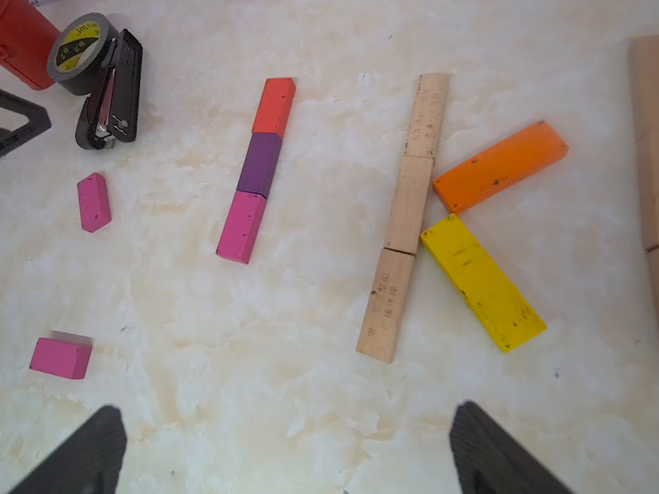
[request] If you read the photo like a line of English text, does the yellow block at (482,283) come after or before the middle? Format: JSON
[reply] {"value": "after"}
[request] If the gripper sweeps from the far left of the camera view to the far right, does it pass the orange block at (499,166) before or after passing its current position? Format: JSON
[reply] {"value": "after"}
